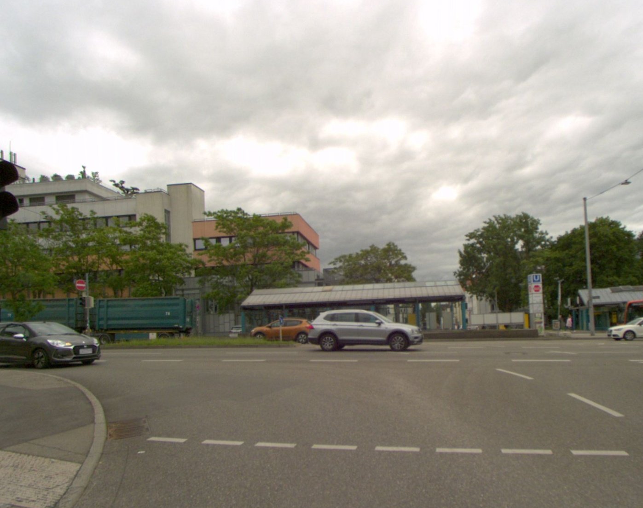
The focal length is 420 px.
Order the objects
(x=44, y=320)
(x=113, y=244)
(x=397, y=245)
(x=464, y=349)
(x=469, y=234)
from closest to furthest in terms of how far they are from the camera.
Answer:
(x=464, y=349) → (x=44, y=320) → (x=397, y=245) → (x=113, y=244) → (x=469, y=234)

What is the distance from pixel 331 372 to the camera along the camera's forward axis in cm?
1078

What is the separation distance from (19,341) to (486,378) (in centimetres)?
1339

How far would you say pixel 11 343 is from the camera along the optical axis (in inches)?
525

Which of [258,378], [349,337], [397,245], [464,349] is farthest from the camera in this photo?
[397,245]

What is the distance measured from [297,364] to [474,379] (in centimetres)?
605

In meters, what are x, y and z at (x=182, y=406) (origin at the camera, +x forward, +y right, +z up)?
(7.50, -2.48, -2.74)

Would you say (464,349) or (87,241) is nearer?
(464,349)

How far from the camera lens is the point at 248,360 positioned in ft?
47.5

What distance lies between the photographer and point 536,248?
6844cm

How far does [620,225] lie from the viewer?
179 ft

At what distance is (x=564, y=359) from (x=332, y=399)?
7697mm

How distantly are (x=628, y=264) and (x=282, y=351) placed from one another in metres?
65.4

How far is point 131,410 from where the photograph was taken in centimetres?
736

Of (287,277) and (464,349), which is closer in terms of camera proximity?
(464,349)

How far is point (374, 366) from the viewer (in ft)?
37.0

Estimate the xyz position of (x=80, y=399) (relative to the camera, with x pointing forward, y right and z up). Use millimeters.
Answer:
(8003, -4450, -2731)

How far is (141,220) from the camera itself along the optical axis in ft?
159

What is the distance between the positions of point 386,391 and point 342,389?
3.12ft

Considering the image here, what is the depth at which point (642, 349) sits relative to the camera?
13434 mm

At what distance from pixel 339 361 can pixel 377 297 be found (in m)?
20.2

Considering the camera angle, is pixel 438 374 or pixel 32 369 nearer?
pixel 438 374

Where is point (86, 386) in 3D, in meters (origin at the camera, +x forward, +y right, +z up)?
(9.90, -5.36, -3.09)
